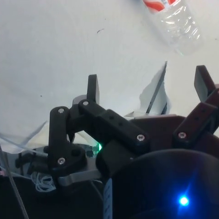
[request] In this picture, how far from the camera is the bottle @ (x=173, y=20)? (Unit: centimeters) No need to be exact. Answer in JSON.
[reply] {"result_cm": 44}
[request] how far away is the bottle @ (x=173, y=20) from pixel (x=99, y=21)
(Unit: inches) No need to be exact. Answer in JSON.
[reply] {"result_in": 5}
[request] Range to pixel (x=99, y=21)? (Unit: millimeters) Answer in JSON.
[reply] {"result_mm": 506}
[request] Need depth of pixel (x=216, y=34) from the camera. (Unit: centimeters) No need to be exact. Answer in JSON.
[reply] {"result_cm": 54}
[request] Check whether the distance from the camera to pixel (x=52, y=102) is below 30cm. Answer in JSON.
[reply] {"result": false}
